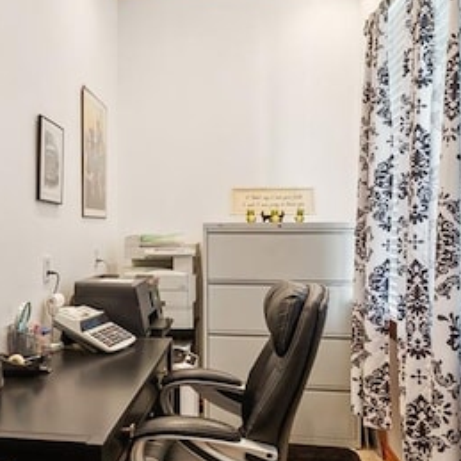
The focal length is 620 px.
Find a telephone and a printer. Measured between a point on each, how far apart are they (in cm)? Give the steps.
Telephone: pixel (93, 328), depth ≈ 190.6 cm
Printer: pixel (125, 303), depth ≈ 204.6 cm
Gap in the image plane ≈ 11.1 cm
Depth gap = 204.6 − 190.6 = 14.0 cm
Total distance = √(gap in the image plane² + depth gap²) = √(11.1² + 14.0²) = 17.9 cm
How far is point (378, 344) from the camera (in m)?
2.229
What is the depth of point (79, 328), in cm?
184.6
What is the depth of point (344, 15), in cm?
286.5
